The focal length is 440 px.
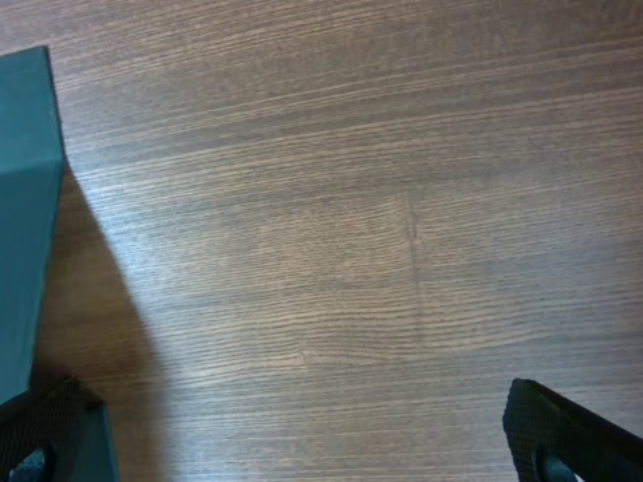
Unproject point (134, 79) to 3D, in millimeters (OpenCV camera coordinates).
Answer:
(-122, -106, 276)

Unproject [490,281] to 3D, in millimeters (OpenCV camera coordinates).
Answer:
(102, 25, 269)

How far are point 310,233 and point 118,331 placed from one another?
0.472 feet

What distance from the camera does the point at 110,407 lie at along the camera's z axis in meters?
0.28

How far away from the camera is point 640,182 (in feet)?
0.86

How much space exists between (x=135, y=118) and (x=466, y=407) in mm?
279

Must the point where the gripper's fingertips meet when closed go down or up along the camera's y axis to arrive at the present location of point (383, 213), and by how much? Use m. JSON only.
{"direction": "up", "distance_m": 0.052}

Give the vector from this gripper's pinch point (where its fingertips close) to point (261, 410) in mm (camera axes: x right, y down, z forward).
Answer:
(-33, 75, 184)

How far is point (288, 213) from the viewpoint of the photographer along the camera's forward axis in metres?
0.27

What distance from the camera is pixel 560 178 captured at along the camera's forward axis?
0.27 m

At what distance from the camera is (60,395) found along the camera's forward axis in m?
0.08

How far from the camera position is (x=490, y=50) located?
265 millimetres

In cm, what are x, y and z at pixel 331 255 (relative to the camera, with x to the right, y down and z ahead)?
(0.6, 0.9, 27.4)

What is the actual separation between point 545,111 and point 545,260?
0.09m

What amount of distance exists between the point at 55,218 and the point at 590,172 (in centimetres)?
32.7

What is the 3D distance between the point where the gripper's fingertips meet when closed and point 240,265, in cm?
18.9

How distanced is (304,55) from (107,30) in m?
0.13

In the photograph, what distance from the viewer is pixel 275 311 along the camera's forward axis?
276 millimetres

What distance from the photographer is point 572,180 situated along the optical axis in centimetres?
26.5

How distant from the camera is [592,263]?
0.872ft

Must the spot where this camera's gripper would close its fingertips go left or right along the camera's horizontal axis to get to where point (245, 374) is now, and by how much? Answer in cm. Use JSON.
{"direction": "left", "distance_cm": 4.3}

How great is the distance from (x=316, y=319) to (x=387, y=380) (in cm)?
5.8
